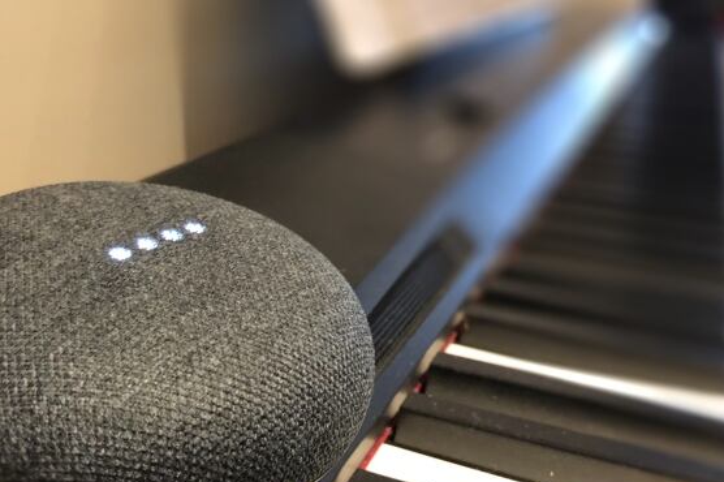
The vector from the gray fabric speaker top at (128, 354) to the row of four led dot at (158, 239) has a length of 3 centimetres.
Comparing the piano key at (584, 467) with the row of four led dot at (158, 239), the object at greater depth is the piano key.
